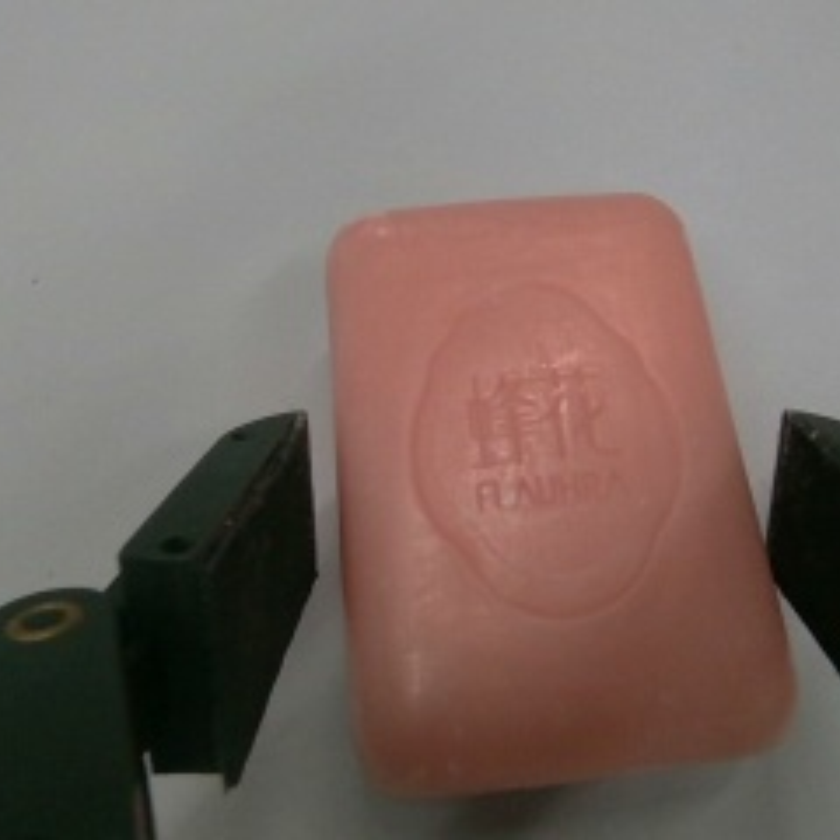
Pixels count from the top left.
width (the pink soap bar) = 5.1 cm.
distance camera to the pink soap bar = 8.6 cm.
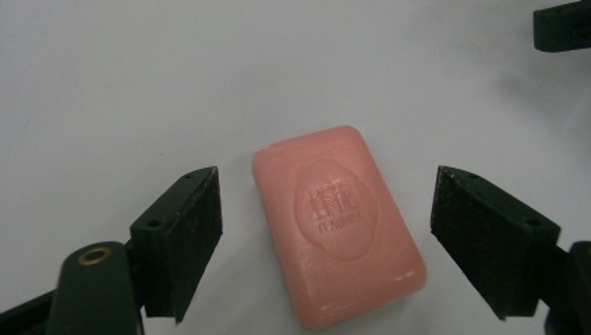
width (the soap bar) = 5.0 cm.
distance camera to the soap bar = 11.2 cm.
